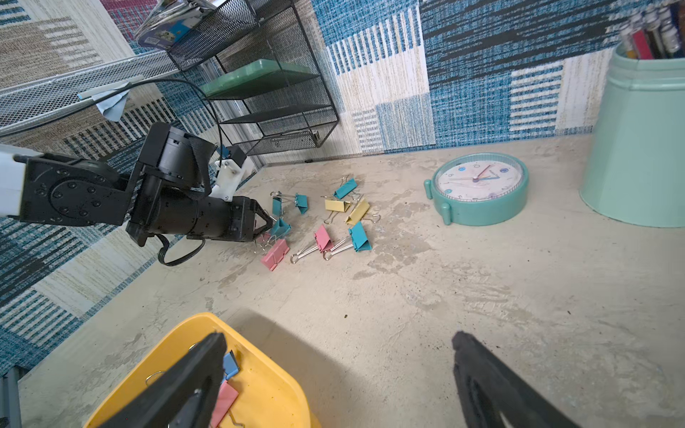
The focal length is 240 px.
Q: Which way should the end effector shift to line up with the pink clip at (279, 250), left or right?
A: Left, no doubt.
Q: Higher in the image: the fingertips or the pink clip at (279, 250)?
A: In the image, the pink clip at (279, 250) appears higher than the fingertips.
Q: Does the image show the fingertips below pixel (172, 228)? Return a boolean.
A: True.
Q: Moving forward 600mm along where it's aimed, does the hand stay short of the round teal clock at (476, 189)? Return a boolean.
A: False
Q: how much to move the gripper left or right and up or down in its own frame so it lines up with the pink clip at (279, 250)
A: The alignment correction needed for the pink clip at (279, 250) in the gripper frame is 111mm to the left and 168mm down.
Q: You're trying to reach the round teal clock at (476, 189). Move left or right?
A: Pretty sure it's right.
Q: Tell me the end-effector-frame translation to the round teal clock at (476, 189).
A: You'd move 196mm to the right, 39mm down and 262mm forward.
